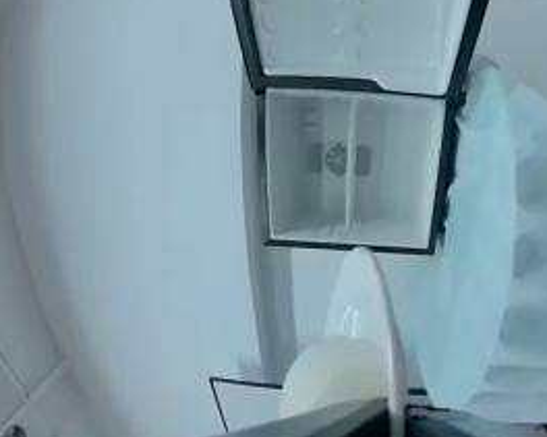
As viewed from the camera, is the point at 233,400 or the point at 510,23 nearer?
the point at 510,23

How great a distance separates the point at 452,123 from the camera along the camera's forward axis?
0.606 m

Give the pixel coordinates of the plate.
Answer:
[386, 326]

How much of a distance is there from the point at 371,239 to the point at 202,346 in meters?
1.277

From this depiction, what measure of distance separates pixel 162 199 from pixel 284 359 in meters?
1.038

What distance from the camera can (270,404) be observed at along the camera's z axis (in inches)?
58.03

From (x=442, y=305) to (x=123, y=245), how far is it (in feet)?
4.991

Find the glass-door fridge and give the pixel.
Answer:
(355,65)

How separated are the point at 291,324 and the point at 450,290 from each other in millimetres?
1110

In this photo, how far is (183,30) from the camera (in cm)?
124.1

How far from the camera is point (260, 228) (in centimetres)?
149.9

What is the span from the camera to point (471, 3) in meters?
0.375

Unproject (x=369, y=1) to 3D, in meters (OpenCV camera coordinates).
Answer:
(0.133, -0.371, 0.462)

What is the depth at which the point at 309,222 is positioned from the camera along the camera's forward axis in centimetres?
89.1

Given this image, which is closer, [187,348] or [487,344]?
[487,344]

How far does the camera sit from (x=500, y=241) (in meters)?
0.367

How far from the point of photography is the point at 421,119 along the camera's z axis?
0.797 m

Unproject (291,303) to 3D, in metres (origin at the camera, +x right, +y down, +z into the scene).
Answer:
(0.075, 0.424, 1.566)

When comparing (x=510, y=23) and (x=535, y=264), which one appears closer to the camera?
(x=535, y=264)
